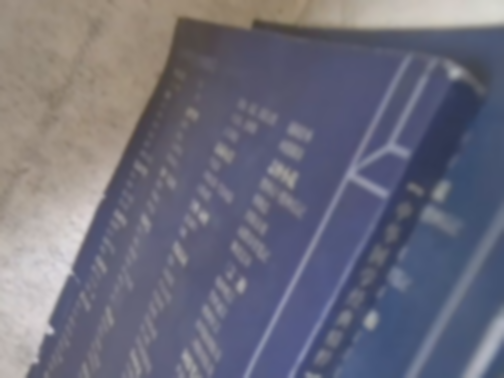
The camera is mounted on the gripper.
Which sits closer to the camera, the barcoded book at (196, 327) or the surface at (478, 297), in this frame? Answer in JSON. {"estimate": "surface at (478, 297)"}
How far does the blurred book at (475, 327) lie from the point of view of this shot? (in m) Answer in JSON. {"estimate_m": 0.066}
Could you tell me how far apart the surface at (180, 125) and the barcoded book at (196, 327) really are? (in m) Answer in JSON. {"estimate_m": 0.056}
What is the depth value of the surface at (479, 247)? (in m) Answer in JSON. {"estimate_m": 0.070}
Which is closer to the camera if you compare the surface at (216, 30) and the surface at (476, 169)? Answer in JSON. {"estimate": "surface at (476, 169)"}
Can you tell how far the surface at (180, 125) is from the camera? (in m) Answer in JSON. {"estimate_m": 0.143}
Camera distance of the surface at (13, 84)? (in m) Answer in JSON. {"estimate_m": 0.156}
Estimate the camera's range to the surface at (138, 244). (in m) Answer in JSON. {"estimate_m": 0.139}
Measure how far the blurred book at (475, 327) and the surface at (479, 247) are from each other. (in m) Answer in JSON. {"estimate_m": 0.011}
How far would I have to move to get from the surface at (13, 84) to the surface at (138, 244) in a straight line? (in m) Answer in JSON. {"estimate_m": 0.056}
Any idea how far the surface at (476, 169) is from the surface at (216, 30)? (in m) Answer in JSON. {"estimate_m": 0.086}
